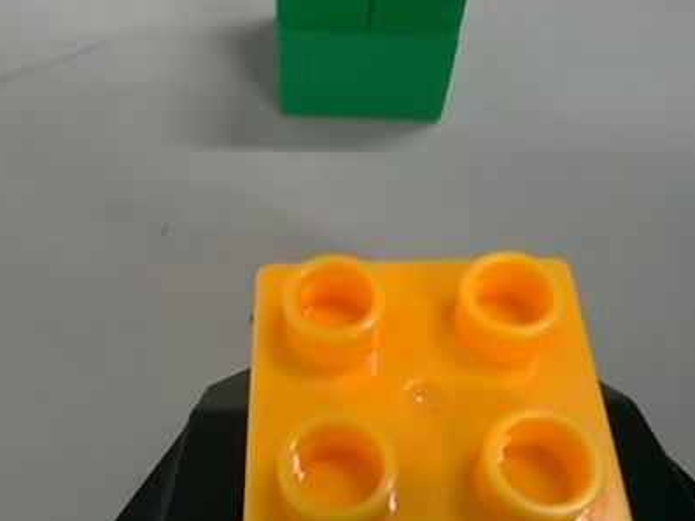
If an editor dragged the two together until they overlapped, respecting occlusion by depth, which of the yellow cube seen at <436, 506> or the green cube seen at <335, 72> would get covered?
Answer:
the green cube
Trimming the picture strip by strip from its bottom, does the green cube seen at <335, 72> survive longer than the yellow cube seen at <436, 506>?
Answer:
yes
